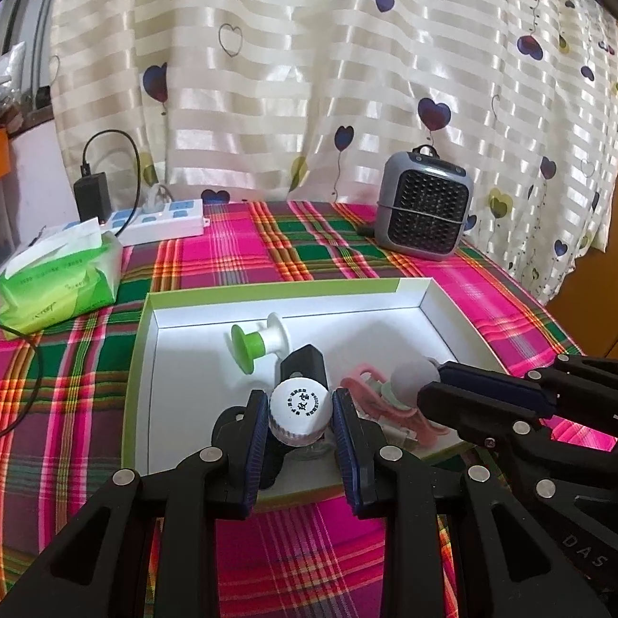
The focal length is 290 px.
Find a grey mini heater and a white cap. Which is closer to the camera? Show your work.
Grey mini heater: pixel (425, 214), depth ≈ 31.5 cm
White cap: pixel (300, 409), depth ≈ 11.6 cm
Compare the depths: 11.6 < 31.5
Closer: white cap
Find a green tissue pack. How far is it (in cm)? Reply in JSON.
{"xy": [59, 285], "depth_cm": 19.5}
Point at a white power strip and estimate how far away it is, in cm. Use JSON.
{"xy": [161, 221], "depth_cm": 31.6}
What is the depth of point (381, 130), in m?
0.397
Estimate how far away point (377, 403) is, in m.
0.167
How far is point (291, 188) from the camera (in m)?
0.450
